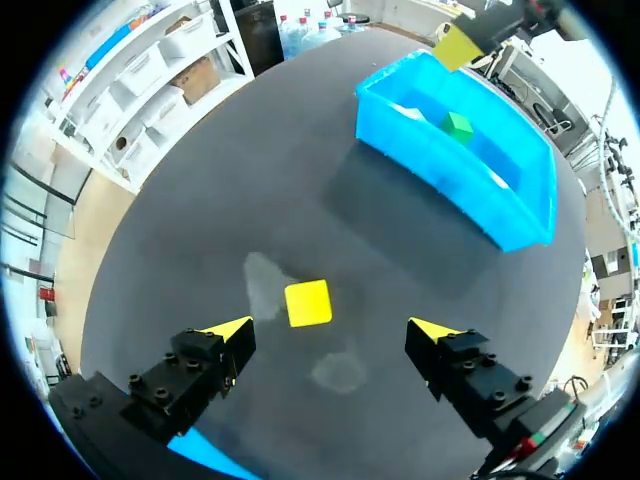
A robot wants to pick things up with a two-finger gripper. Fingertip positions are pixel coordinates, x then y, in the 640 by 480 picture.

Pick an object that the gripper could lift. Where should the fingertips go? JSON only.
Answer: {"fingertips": [[280, 306], [342, 297]]}

